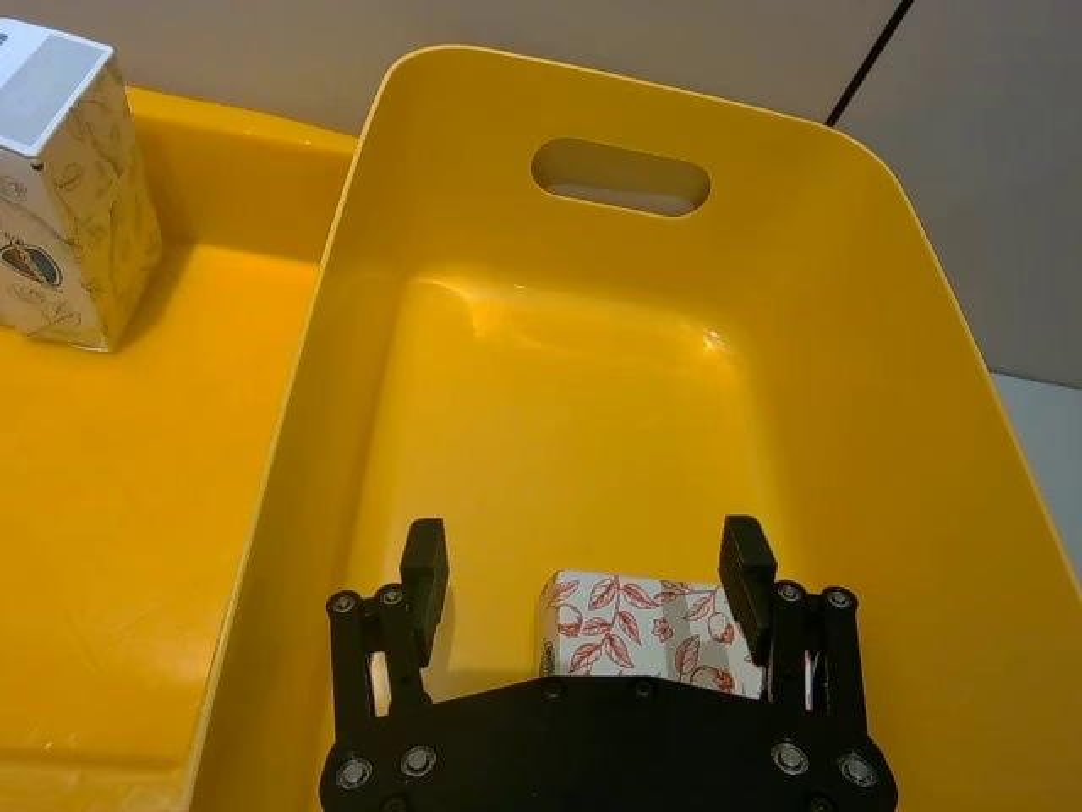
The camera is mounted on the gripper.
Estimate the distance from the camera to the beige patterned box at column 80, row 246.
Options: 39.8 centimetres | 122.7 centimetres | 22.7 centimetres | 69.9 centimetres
22.7 centimetres
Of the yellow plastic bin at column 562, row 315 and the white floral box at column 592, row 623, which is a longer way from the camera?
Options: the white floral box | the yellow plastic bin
the yellow plastic bin
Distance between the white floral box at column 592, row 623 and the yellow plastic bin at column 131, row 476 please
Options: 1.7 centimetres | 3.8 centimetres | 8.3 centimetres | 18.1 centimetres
18.1 centimetres
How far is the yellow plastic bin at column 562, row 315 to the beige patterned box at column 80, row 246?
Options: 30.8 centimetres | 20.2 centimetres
20.2 centimetres
